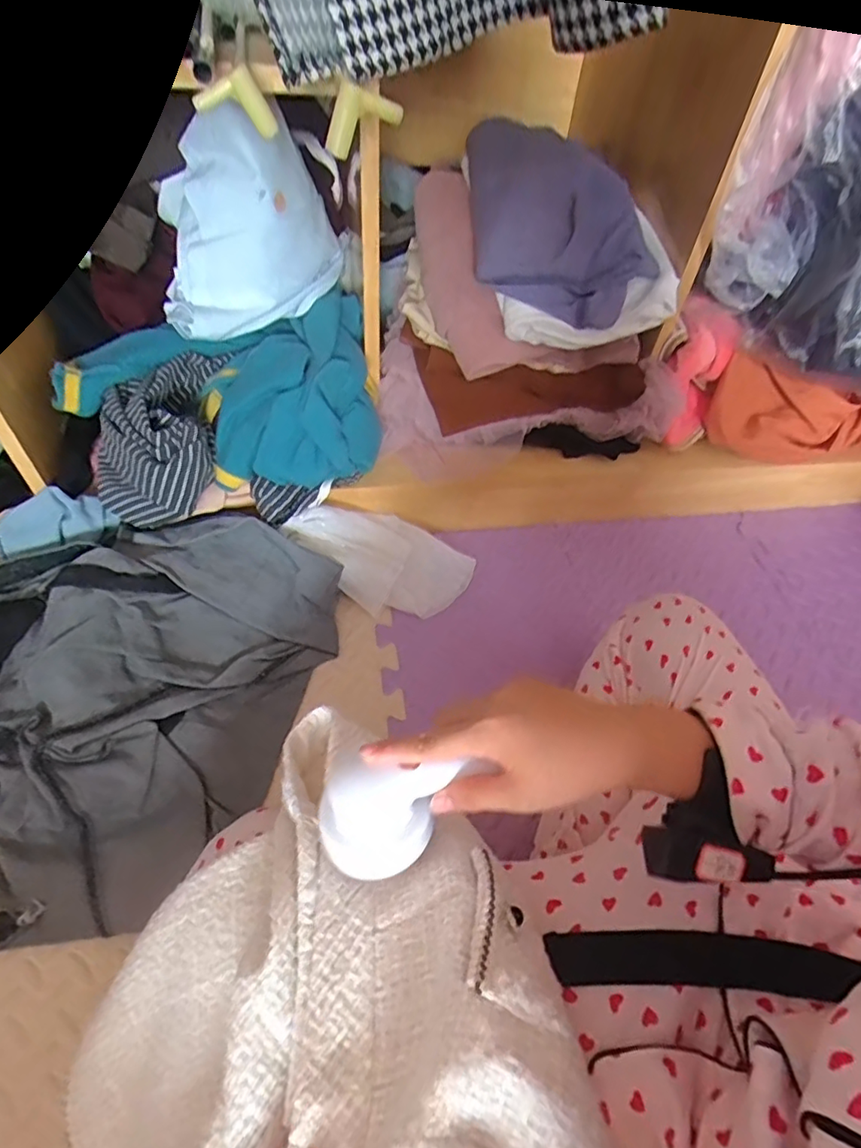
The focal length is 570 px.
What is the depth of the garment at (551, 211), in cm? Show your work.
Edge pixels: (559, 134), (559, 320)
True size ≈ 23.6 cm
Apparent size = 320 − 134 = 186 px
Depth = focal length × true size / apparent size = 570 × 23.6 / 186 = 72.3 cm
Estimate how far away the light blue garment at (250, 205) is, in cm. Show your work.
Edge pixels: (229, 100), (229, 338)
True size ≈ 28.7 cm
Apparent size = 338 − 100 = 238 px
Depth = focal length × true size / apparent size = 570 × 28.7 / 238 = 68.7 cm
